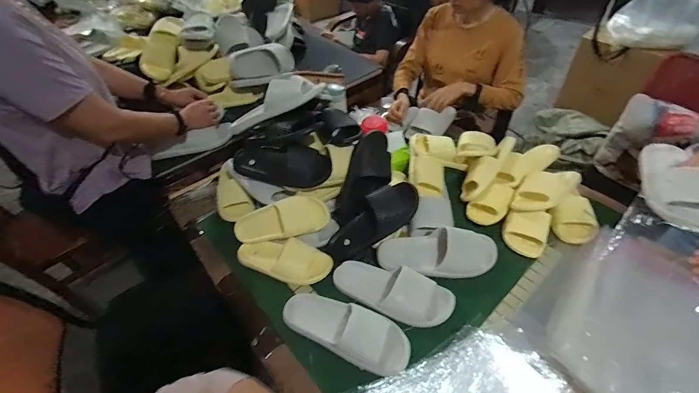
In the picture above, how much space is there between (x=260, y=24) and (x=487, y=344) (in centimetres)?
136.5

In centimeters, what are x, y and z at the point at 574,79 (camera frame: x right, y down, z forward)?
(127.0, -66.4, 190.9)

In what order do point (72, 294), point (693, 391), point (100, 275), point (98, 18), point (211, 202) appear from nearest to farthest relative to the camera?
point (693, 391) → point (211, 202) → point (72, 294) → point (100, 275) → point (98, 18)

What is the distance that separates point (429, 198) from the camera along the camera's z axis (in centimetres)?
86.7

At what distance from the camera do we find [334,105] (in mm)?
1010

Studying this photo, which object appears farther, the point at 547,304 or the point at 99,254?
the point at 99,254

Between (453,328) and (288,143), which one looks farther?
(288,143)

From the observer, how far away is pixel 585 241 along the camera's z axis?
0.813m

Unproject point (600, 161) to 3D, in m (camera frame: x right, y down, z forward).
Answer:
(0.938, -0.131, 1.263)

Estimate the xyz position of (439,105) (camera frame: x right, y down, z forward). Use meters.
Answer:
(0.318, -0.321, 1.188)

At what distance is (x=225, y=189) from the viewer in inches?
38.25

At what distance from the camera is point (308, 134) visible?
0.891 meters

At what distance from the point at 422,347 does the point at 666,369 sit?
432 mm

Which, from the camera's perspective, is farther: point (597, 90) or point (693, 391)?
point (597, 90)

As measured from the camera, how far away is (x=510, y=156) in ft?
3.072

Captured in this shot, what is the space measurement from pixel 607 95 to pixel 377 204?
1762 millimetres

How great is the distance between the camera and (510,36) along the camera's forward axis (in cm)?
110.8

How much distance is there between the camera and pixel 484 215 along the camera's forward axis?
88.5cm

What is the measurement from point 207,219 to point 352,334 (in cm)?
54.4

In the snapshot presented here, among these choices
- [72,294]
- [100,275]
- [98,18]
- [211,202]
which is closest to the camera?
[211,202]

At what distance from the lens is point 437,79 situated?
1288 millimetres

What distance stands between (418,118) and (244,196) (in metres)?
0.645

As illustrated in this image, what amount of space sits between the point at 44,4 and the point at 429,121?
4.553 ft
